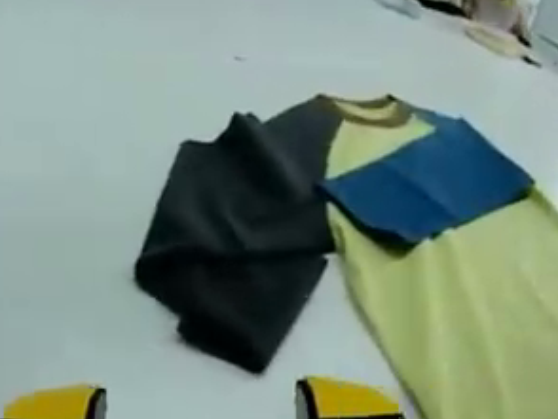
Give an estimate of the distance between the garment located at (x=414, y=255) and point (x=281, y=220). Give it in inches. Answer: Approx. 4.2 inches
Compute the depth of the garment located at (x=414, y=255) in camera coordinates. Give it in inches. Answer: Approx. 11.7 inches
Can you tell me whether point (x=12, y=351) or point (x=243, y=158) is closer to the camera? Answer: Point (x=12, y=351)
